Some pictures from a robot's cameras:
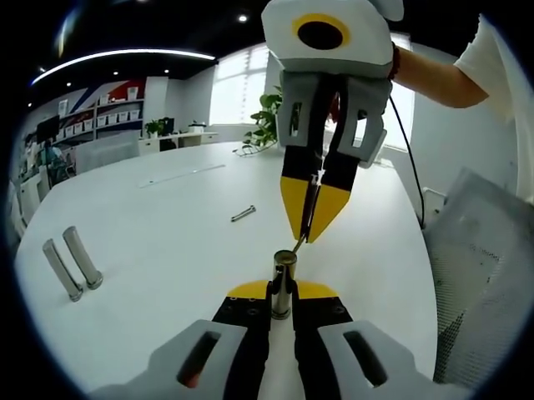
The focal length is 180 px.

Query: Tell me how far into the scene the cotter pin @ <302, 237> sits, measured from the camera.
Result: Approximately 0.128 m.
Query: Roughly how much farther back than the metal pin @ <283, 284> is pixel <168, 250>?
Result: Approximately 0.067 m.
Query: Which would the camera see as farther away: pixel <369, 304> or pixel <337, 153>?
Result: Pixel <369, 304>.
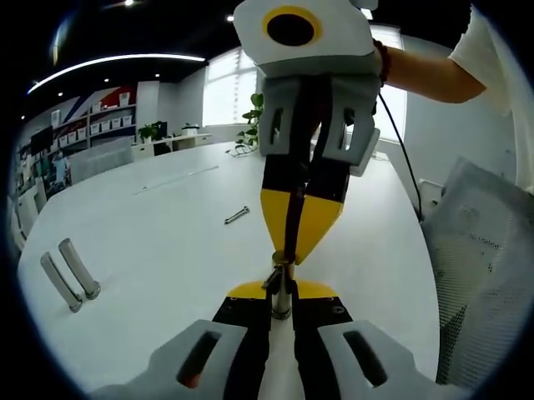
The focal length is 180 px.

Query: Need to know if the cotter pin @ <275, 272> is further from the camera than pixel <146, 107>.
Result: Nope.
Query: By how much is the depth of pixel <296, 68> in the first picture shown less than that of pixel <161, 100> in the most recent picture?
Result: 3.547 m.
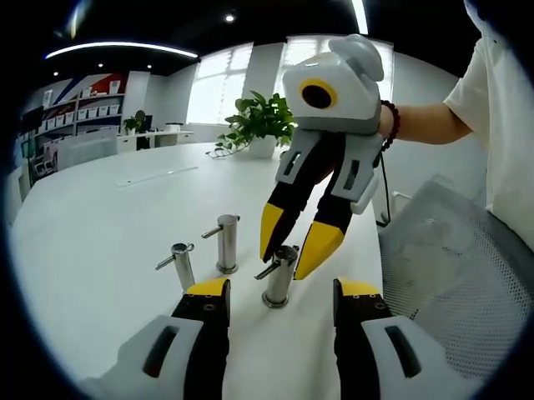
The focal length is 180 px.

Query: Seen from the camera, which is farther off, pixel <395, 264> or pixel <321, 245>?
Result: Pixel <395, 264>.
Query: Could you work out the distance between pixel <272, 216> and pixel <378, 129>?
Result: Approximately 0.125 m.
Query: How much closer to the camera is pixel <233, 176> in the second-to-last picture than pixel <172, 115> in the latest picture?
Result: 3.194 m.
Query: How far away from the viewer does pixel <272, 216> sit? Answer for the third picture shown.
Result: Approximately 0.143 m.
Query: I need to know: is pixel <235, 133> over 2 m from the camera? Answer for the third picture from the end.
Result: Yep.
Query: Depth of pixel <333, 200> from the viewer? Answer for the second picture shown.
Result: Approximately 0.102 m.
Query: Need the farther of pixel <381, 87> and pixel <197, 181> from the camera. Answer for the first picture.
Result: Pixel <197, 181>.
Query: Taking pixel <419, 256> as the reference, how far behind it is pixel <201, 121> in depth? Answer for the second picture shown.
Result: Approximately 3.478 m.
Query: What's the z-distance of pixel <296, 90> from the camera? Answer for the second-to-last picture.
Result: Approximately 0.103 m.
